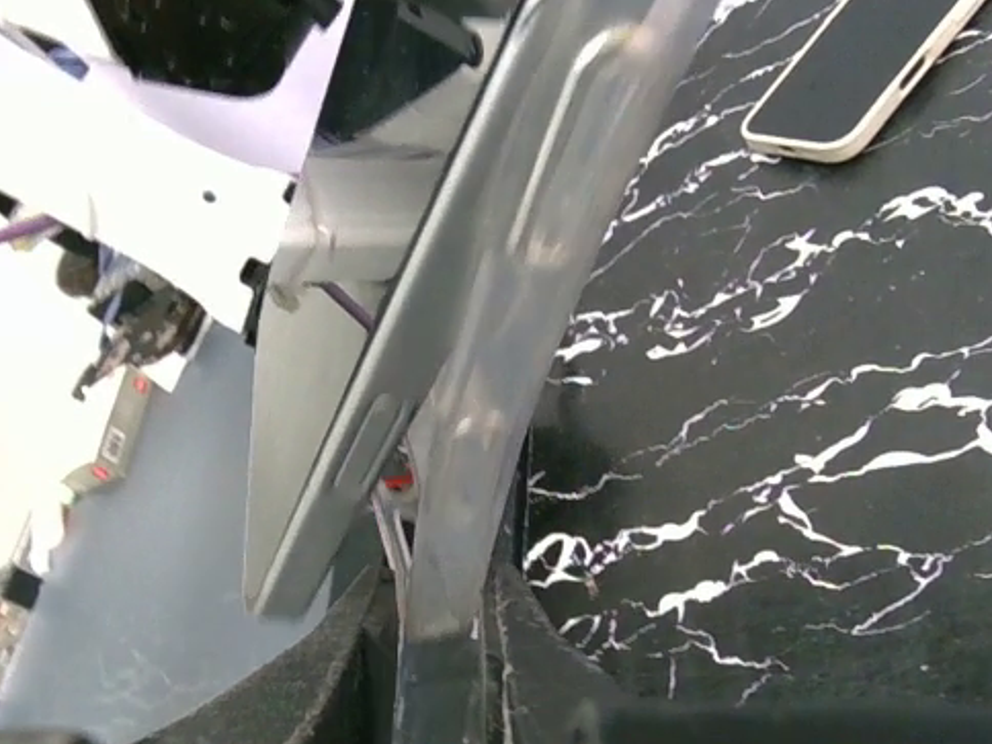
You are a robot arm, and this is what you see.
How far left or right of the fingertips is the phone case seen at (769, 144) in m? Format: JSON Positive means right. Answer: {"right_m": 0.159}
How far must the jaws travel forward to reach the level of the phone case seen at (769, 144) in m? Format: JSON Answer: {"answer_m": 0.339}
